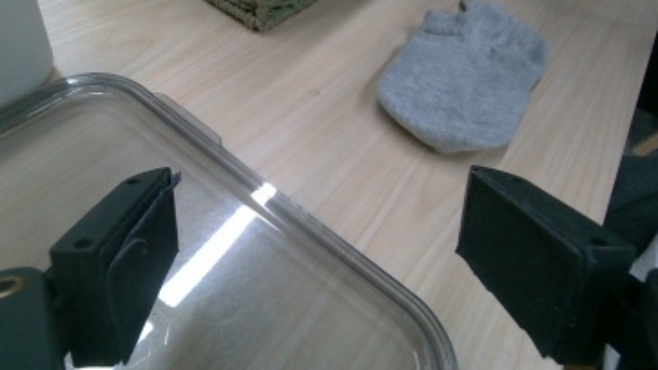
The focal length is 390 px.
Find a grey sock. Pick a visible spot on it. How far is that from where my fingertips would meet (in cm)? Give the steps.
Where the fingertips would meet: pixel (315, 191), depth ~ 11.4 cm
Grey sock: pixel (463, 71), depth ~ 23.4 cm
Forward = object depth - fingertip depth = 23.4 - 11.4 = 12.0 cm
Right of the fingertips ~ 9.9 cm
Down from the fingertips ~ -6.3 cm
Total distance = sqrt(forward**2 + right**2 + down**2) = sqrt(12.0**2 + 9.9**2 + (-6.3)**2) = 16.8 cm
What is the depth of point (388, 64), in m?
0.236
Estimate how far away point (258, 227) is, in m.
0.159
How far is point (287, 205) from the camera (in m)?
0.166
